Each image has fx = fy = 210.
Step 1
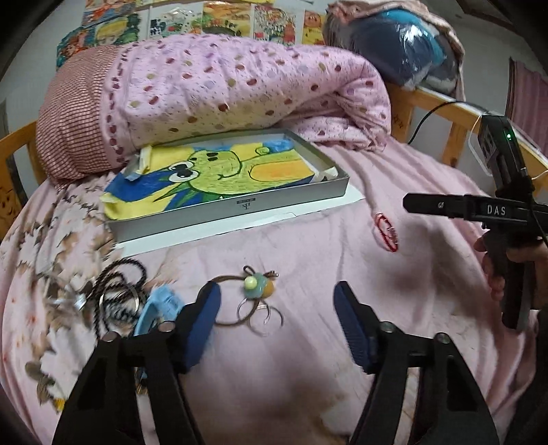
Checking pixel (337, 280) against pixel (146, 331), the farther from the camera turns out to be pixel (337, 280).
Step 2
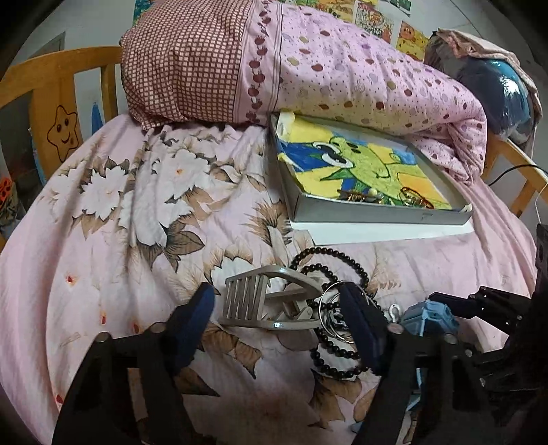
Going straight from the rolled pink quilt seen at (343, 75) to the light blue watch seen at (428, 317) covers 35.7 centimeters.
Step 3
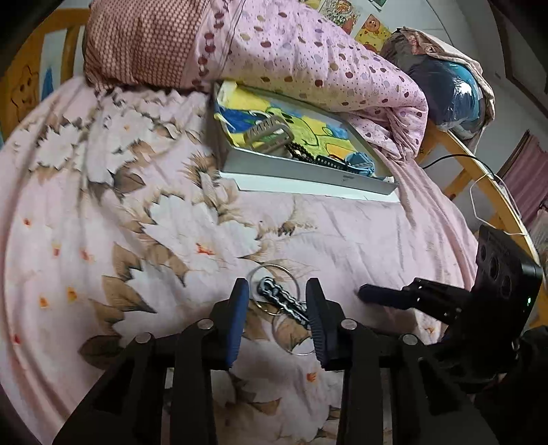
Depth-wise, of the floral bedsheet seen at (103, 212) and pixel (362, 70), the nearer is the floral bedsheet seen at (103, 212).
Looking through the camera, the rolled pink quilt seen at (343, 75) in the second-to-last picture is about 26.8 centimeters away.
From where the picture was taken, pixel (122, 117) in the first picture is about 27.1 centimeters away.
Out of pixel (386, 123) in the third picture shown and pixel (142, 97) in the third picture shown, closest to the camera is pixel (142, 97) in the third picture shown.
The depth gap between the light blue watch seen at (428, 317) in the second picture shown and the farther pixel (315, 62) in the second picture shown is 14.6 centimeters.
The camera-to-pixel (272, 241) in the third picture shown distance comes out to 19.2 centimeters.
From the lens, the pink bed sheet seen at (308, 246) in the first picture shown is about 22.7 centimeters away.
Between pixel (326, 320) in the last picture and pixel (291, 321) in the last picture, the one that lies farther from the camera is pixel (291, 321) in the last picture.
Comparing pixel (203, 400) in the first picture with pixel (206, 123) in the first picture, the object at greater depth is pixel (206, 123) in the first picture.
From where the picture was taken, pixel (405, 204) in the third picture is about 38.6 centimeters away.
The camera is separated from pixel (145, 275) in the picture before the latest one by 13.0 centimeters.
